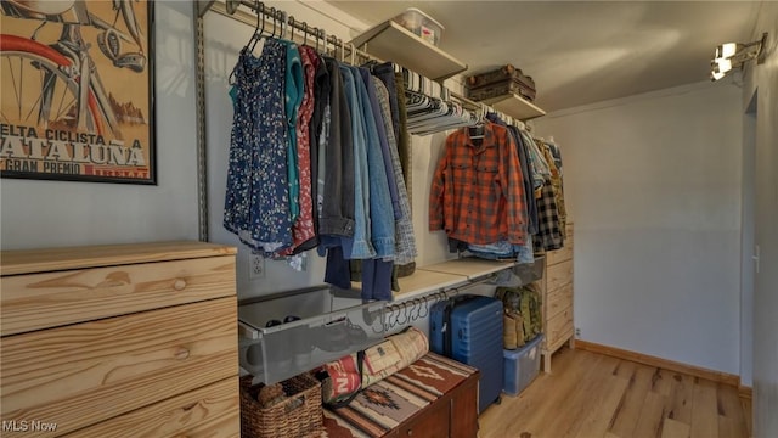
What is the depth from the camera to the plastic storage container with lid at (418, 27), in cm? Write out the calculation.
Edges: (396, 14), (439, 41)
Actual span across the line of sight ≈ 23.1 cm
Span in the image = √((439 − 396)² + (41 − 14)²) = 51 px
Focal length ≈ 340 px
Depth = focal length × actual span ÷ span in the image = 340 × 23.1 ÷ 51 = 154.0 cm
